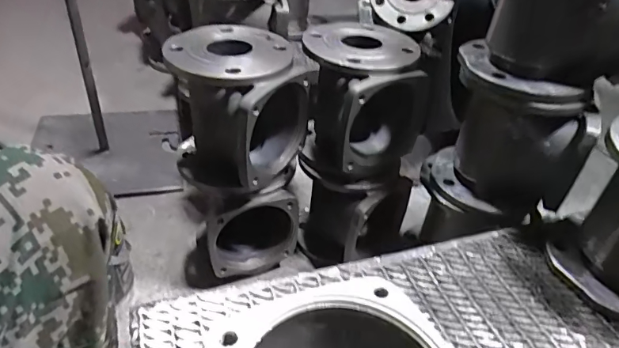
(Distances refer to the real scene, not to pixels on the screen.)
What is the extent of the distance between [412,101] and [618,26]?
10.75 inches

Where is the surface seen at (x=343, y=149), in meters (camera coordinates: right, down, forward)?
(0.051, -0.037, 0.670)

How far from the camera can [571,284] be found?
57.4 cm

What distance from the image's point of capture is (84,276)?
1.071 feet

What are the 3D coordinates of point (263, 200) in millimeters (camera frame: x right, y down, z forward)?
(-72, 42, 713)

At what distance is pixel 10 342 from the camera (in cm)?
29.9

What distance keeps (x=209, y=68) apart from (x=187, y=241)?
1.348 feet

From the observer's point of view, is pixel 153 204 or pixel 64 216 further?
pixel 153 204

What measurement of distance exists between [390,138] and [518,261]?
26.4cm

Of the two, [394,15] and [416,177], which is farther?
[416,177]

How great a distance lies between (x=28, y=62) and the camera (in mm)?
1246

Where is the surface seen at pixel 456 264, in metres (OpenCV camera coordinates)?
(0.197, 0.121, 0.603)

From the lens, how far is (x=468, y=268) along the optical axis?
60.0 centimetres

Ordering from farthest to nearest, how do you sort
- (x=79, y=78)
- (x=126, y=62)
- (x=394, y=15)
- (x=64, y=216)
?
(x=126, y=62), (x=79, y=78), (x=394, y=15), (x=64, y=216)

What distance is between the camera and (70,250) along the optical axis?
32.0 cm

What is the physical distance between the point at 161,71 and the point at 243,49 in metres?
0.77

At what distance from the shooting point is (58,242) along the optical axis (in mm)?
312

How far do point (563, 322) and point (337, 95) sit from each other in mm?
416

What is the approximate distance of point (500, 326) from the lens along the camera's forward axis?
0.53 meters

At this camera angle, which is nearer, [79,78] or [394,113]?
[394,113]

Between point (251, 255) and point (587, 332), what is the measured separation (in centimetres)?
50.4

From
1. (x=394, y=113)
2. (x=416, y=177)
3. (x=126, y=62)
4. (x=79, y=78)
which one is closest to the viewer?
(x=394, y=113)

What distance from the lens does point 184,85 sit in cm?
84.7
